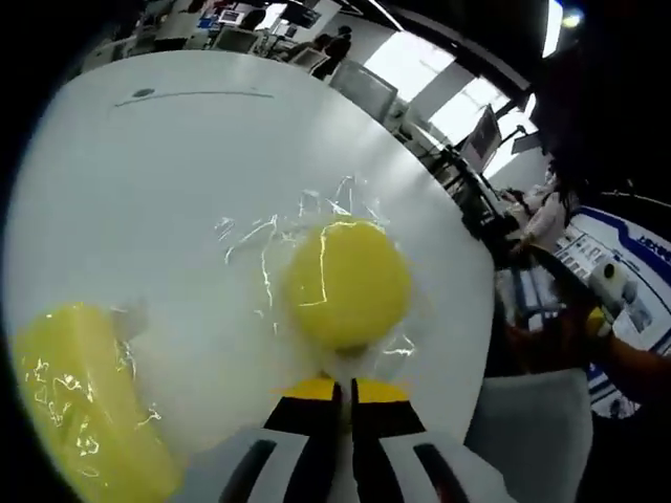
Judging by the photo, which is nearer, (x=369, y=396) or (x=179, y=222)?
(x=369, y=396)

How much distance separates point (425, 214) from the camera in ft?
1.195

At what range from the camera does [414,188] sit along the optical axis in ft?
1.346

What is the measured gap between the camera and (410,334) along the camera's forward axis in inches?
7.43

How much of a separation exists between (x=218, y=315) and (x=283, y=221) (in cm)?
9.1

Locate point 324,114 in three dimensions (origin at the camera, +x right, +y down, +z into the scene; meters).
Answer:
(-0.046, -0.328, 0.368)

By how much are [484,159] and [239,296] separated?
3.405 ft

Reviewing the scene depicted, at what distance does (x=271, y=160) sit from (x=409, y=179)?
12.50 inches

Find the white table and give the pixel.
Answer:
(137, 178)

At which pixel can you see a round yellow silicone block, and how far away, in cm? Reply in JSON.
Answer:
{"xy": [348, 284], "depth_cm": 11.8}

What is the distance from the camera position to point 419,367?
0.574 ft

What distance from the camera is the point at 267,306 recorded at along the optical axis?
0.419 ft

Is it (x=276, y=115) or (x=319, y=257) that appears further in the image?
(x=276, y=115)

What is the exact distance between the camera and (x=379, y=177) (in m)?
0.325

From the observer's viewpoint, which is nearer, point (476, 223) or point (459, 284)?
point (459, 284)

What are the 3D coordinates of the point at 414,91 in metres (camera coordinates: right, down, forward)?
(1.408, -3.792, 3.264)

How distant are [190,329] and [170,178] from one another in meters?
0.121

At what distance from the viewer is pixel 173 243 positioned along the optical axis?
106 mm

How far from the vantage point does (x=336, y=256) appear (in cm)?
12.0
